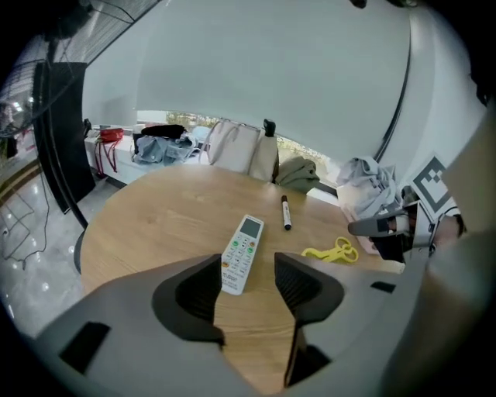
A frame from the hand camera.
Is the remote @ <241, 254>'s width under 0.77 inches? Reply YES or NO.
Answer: NO
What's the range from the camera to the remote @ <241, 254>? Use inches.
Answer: approx. 6.5 inches
